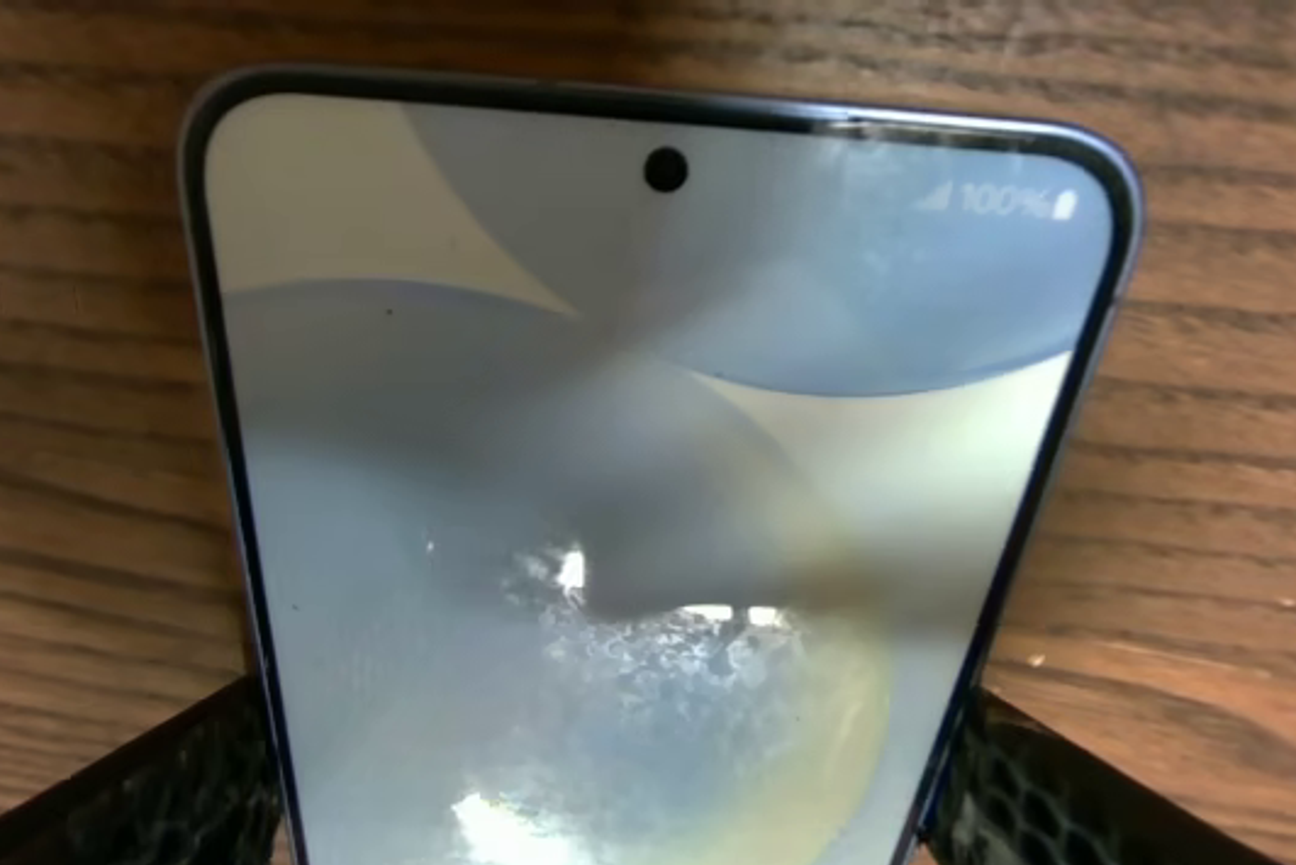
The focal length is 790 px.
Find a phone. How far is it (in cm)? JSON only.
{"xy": [651, 344], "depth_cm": 6.9}
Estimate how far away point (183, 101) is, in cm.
6.6
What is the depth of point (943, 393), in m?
0.071
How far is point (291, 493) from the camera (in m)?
0.077
